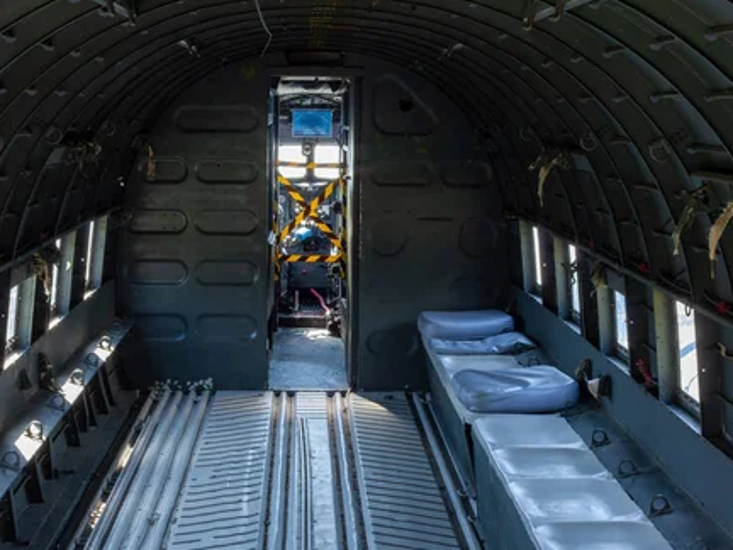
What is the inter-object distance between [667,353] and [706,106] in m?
3.14

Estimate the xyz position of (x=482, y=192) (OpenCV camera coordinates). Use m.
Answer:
(1.61, -1.15, 13.48)

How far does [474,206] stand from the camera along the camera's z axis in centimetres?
1349

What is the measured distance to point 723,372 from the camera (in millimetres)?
7708

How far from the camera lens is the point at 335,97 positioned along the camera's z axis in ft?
58.3

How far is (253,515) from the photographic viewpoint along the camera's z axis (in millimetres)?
9490

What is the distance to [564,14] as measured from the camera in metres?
6.51

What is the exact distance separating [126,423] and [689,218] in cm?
773

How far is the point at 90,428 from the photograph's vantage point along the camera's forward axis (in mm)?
11619

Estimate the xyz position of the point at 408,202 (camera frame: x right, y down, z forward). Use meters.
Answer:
(0.58, -1.01, 13.46)

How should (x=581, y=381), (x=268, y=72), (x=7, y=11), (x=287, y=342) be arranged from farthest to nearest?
(x=287, y=342) > (x=268, y=72) > (x=581, y=381) > (x=7, y=11)

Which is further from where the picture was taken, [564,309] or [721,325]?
[564,309]

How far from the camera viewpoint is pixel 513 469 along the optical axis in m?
7.68

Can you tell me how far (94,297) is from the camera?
12.3 meters

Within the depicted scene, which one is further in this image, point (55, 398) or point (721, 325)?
point (55, 398)

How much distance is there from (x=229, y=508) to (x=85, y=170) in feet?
13.3

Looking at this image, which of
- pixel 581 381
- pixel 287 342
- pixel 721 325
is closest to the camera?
pixel 721 325

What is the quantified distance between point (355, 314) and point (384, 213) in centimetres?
151

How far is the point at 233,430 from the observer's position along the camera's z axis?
1201cm

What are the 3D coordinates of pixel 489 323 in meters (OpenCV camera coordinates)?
(1.64, 0.65, 12.91)

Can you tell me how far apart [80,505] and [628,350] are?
5642 mm

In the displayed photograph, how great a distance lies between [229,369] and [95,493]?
4.04 meters

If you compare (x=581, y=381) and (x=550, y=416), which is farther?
(x=581, y=381)
